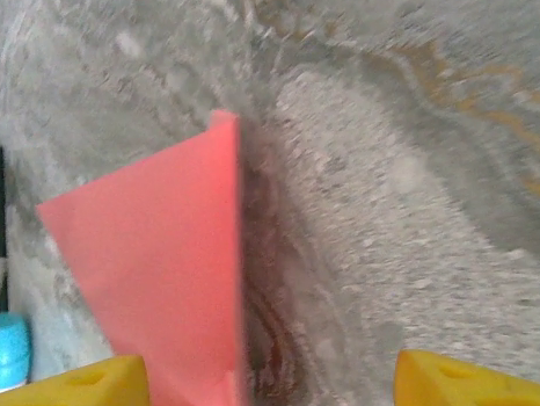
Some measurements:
1. Checking: how far is pixel (334, 331) from my camera right now? (Unit: cm)
16.8
2. how far away is pixel (334, 331) from pixel (356, 40)
(Unit: cm)
10.4
3. Identify whichever of pixel (457, 15) and pixel (379, 160) lies farther from the camera.
pixel (379, 160)
